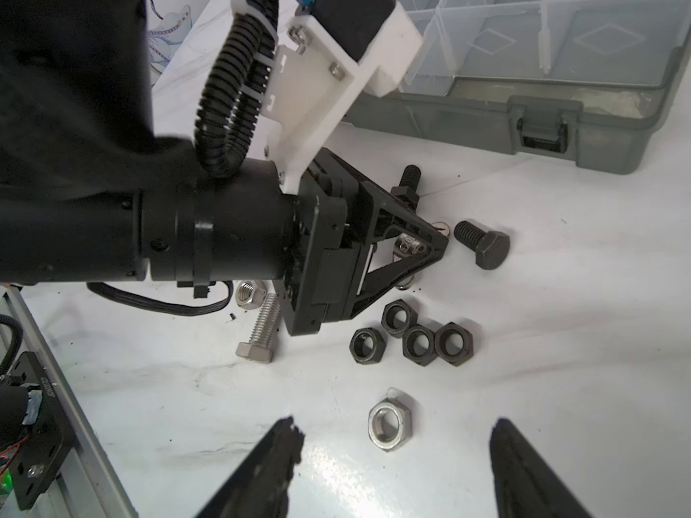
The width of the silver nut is 1.1 inches.
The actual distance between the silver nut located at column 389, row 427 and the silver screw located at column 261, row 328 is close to 4.8 inches.
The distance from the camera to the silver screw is 9.9 inches.
